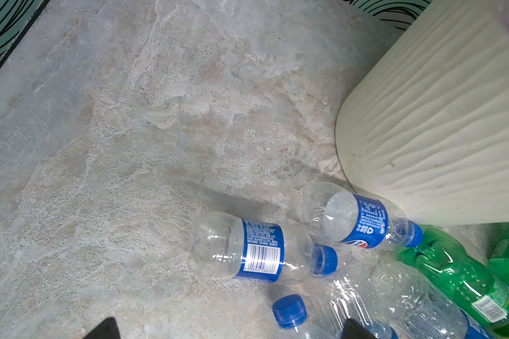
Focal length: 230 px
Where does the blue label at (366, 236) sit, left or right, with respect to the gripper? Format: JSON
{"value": "right"}
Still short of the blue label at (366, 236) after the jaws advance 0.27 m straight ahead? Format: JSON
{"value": false}
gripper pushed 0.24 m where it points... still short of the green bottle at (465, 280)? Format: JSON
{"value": false}
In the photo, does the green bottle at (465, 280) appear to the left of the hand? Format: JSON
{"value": false}
